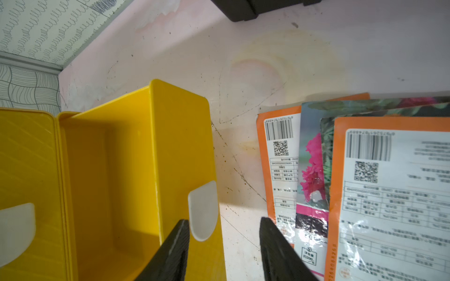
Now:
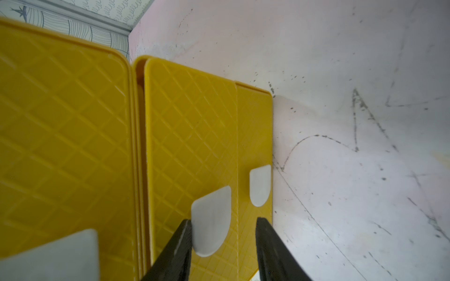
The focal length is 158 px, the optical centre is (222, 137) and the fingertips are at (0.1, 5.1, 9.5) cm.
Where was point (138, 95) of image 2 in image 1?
[61, 133]
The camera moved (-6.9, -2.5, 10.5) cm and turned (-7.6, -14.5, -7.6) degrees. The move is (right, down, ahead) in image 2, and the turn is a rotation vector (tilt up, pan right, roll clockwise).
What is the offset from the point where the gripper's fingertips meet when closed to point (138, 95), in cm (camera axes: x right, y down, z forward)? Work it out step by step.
Match in image 1: (61, 133)
Lens distortion: small, but non-square pixels can throw off triangulation
Estimated depth ≈ 8.5 cm
Right of the camera ≈ -4.6 cm
Down from the camera ≈ -2.1 cm
Offset = (right, down, depth) - fingertips = (-4.6, -2.1, 8.5) - (0.1, 5.1, 9.5) = (-4.7, -7.2, -1.0) cm
Would the fingertips close on that exact spot? no
